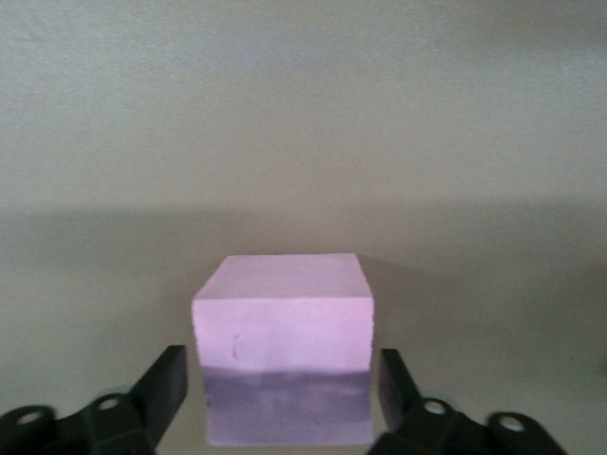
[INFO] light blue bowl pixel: not in view
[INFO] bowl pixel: not in the image
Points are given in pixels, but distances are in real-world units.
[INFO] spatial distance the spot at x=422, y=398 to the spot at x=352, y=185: 9.4 cm
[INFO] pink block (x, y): x=283, y=327
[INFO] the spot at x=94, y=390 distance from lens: 20.0 cm
